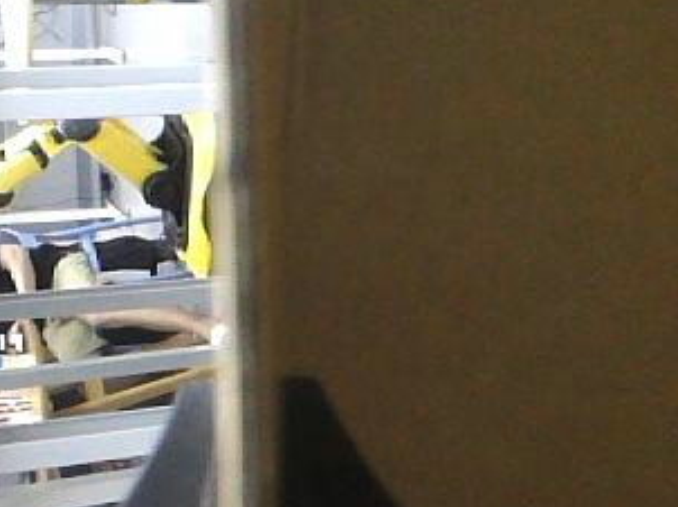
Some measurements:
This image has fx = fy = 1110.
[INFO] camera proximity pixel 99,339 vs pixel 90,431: Pixel 90,431.
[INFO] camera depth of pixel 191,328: 3.7 m.
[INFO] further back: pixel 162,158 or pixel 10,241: Pixel 10,241.
